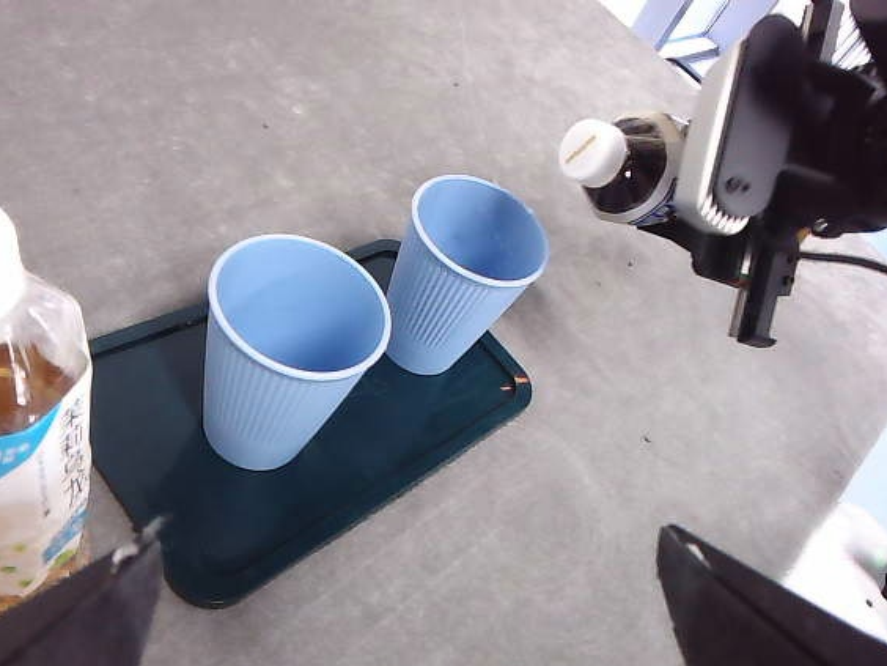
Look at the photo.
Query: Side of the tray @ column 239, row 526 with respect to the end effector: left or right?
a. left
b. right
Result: a.
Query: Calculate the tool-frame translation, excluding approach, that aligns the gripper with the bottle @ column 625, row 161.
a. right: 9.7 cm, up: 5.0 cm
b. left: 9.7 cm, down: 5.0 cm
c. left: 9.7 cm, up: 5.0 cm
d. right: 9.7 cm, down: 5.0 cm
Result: a.
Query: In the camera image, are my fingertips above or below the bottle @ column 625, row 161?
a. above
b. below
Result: b.
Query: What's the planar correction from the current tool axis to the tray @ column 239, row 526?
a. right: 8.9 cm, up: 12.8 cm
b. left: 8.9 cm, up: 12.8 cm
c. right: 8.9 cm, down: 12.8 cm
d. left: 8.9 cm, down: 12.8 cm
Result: d.
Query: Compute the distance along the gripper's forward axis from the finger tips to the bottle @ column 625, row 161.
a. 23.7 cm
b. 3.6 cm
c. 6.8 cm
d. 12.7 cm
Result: a.
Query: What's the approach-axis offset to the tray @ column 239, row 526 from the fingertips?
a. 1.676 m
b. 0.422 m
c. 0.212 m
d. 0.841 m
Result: c.
